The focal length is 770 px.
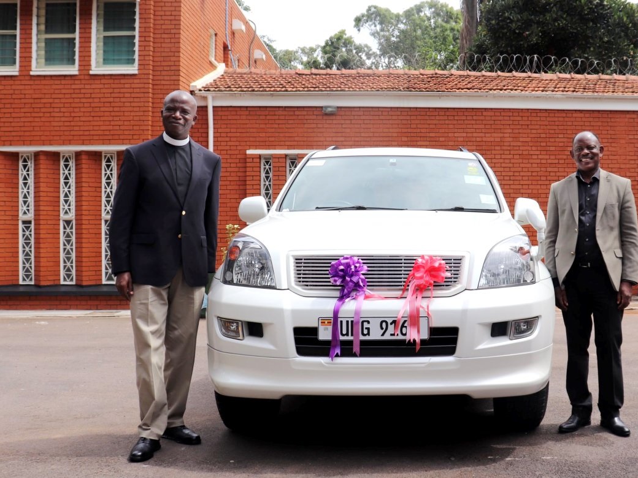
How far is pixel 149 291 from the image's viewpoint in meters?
4.30

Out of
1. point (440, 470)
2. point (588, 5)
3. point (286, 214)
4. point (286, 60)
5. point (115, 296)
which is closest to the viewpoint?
point (440, 470)

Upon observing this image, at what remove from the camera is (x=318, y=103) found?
14449 mm

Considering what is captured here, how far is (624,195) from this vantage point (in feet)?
15.2

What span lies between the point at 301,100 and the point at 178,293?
1042 cm

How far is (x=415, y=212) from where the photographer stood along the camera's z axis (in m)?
4.67

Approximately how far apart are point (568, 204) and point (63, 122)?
11.8 metres

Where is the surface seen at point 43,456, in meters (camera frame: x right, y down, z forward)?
(-1.51, 1.20, 4.28)

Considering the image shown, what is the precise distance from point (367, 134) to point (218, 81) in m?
3.24

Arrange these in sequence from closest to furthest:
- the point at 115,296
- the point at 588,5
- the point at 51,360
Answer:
the point at 51,360 → the point at 115,296 → the point at 588,5

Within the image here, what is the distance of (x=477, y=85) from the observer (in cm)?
1473

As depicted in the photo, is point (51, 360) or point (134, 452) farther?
point (51, 360)

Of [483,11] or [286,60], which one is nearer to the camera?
[483,11]

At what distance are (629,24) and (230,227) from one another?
17.0 metres

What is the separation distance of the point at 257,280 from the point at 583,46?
22.7 m

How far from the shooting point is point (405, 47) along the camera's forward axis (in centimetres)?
6249

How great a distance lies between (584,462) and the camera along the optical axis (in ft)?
12.9

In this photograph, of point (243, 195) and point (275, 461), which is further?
point (243, 195)

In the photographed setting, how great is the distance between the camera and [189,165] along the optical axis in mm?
4506

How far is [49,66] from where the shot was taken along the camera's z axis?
14720 millimetres

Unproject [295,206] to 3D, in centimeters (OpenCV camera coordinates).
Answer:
(-15, -22, 512)

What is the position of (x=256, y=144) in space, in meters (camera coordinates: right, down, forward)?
(-1.18, -1.78, 14.55)

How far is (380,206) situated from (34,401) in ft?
10.3
